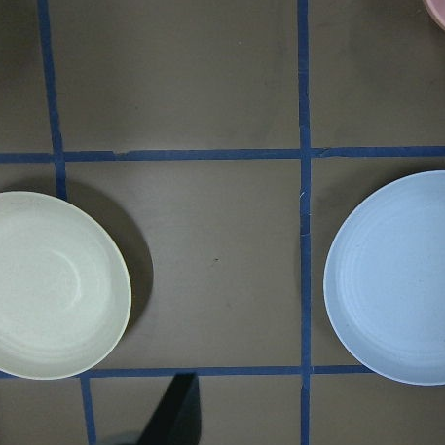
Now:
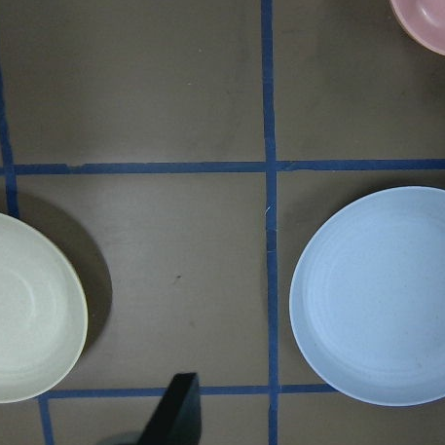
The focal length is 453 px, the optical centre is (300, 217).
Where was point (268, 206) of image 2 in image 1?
[302, 192]
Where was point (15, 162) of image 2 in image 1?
[64, 149]
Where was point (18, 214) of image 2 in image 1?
[66, 199]
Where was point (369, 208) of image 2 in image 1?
[400, 193]
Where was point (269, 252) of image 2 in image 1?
[302, 236]
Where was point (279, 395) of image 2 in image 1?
[311, 376]
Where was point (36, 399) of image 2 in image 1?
[78, 377]
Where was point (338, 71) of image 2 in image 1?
[370, 62]
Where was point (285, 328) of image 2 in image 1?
[317, 310]
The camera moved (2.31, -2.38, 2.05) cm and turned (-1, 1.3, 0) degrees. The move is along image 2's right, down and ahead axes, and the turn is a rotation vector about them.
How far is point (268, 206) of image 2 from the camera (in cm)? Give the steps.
Same point in image 1: (302, 192)
Lens distortion: small
With the camera's turn undone = (302, 192) rotated by (1, -1.3, 0) degrees = (292, 184)
Disparity in x = 292 - 268 = 24 px
Pixels from centre = 292 - 300 = -8 px
Depth = (focal length * move right - pixels from centre * move ahead) / disparity = (453 * 2.31 - (-8) * 2.05) / 24 = (1046.43 - (-16.4)) / 24 = 1062.83 / 24 = 44.3 cm
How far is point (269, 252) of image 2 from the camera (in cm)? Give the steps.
Same point in image 1: (302, 236)
Lens distortion: small
With the camera's turn undone = (302, 236) rotated by (1, -1.3, 0) degrees = (292, 228)
Disparity in y = 228 - 252 = -24 px
Pixels from centre = 228 - 217 = 11 px
Depth = (focal length * move down - pixels from centre * move ahead) / disparity = (453 * (-2.38) - 11 * 2.05) / (-24) = (-1078.14 - 22.55) / (-24) = -1100.69 / (-24) = 45.9 cm
